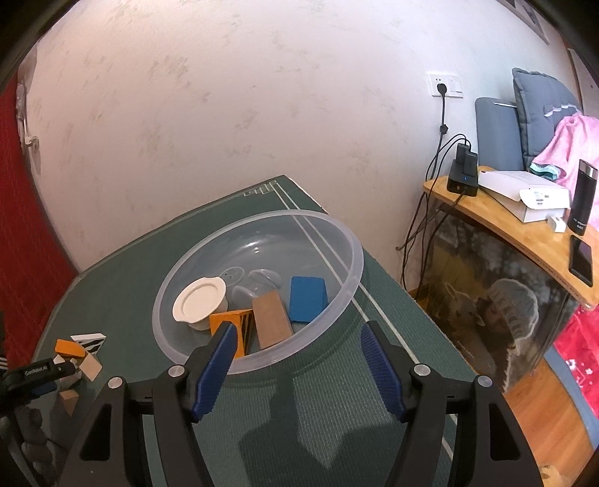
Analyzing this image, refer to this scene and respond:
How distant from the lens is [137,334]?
0.747ft

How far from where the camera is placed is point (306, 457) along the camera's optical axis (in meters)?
0.10

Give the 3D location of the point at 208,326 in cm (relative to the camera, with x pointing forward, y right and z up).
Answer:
(20.1, -8.8, -6.0)

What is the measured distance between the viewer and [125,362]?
0.19 m

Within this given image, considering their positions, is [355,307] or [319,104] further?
[319,104]

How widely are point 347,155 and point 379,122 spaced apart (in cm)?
14.4

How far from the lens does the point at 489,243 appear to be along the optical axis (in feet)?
1.47

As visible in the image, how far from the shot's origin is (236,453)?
113 mm

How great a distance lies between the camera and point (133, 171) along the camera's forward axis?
1.492 feet

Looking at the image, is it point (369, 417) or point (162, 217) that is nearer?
point (369, 417)

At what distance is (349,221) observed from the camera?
67.3 centimetres

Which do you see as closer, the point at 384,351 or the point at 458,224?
the point at 384,351

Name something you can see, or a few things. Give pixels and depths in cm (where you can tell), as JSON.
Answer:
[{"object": "brown plank", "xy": [271, 320], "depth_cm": 18.2}, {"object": "clear plastic bowl", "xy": [352, 259]}, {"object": "striped orange block", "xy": [239, 323]}, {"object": "white lid", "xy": [199, 300], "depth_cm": 21.8}, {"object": "blue block", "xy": [308, 298], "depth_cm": 19.0}]

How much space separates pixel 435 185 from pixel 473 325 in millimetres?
462

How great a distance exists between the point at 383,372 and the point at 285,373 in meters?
0.10

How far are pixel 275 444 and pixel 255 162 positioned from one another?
1.854ft

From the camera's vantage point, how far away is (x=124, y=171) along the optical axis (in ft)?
1.46

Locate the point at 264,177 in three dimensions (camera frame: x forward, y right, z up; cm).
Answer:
(55.6, -9.3, 21.8)
